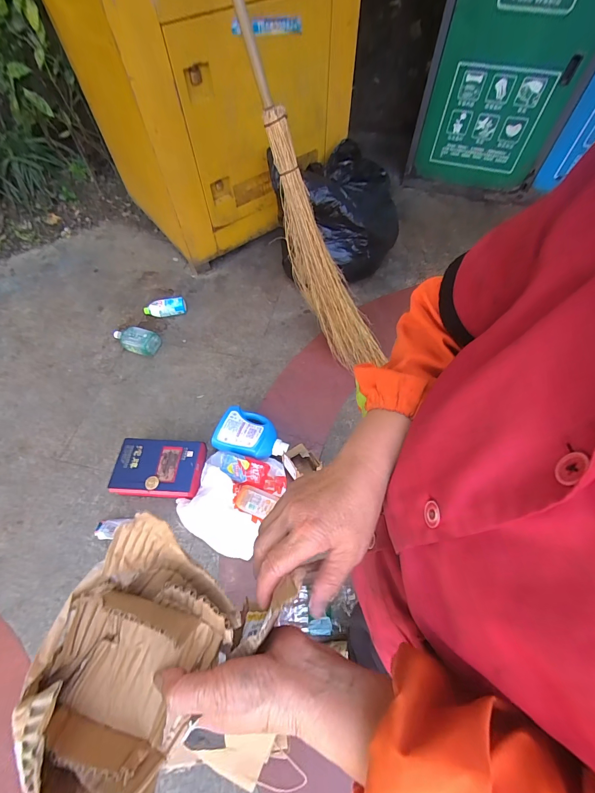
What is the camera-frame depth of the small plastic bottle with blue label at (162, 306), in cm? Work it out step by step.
Edges: (143, 312), (186, 304)
Real size across the line of sight ~ 20.9 cm
Apparent size = sqrt((186 - 143)**2 + (312 - 304)**2) = 44 px
Focal length ~ 340 px
Depth = focal length * real size / apparent size = 340 * 20.9 / 44 = 161.5 cm
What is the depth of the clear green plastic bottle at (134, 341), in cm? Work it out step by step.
Edges: (113, 333), (160, 347)
Real size across the line of sight ~ 22.2 cm
Apparent size = sqrt((160 - 113)**2 + (347 - 333)**2) = 49 px
Depth = focal length * real size / apparent size = 340 * 22.2 / 49 = 154.0 cm
